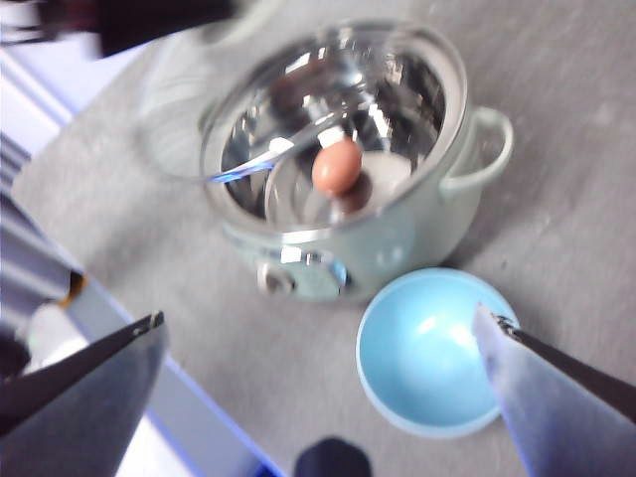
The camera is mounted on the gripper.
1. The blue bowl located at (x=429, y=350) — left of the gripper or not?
No.
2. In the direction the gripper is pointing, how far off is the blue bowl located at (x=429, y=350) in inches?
7.9 inches.
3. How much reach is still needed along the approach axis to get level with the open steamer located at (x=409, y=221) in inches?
7.8 inches.
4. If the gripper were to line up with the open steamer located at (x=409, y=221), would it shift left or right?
Right.
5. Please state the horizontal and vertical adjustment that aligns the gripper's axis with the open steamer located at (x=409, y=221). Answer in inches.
2.5 inches to the right and 1.4 inches down.
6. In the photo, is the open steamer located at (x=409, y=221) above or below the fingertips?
Above.
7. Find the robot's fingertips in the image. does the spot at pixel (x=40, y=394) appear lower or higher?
Lower.
